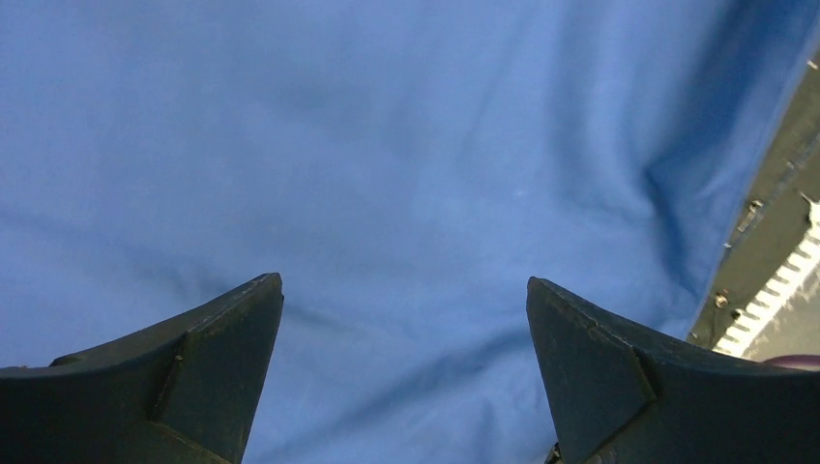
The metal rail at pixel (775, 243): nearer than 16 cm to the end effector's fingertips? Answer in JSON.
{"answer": false}
